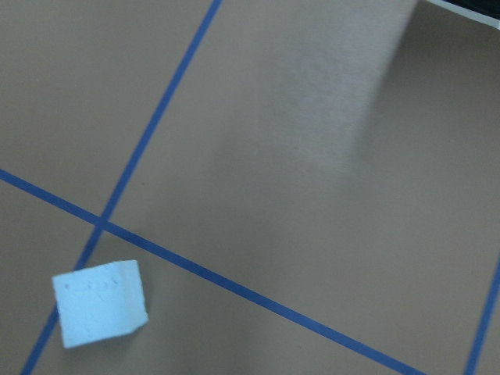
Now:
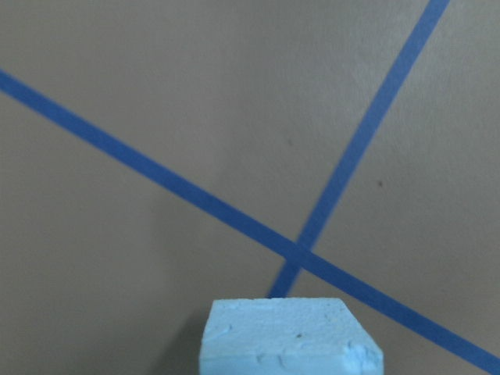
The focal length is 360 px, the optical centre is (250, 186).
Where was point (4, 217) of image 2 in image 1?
out of view
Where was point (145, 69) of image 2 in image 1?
out of view
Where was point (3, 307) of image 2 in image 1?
out of view
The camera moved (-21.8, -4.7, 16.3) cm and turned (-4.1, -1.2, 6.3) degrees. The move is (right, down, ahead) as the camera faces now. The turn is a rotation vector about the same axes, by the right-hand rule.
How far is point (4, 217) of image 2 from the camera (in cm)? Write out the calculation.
Same point in image 1: out of view, so can't triangulate
Estimated depth ≈ 21.1 cm
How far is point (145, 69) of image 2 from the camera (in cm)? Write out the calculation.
Same point in image 1: out of view, so can't triangulate
Estimated depth ≈ 21.2 cm
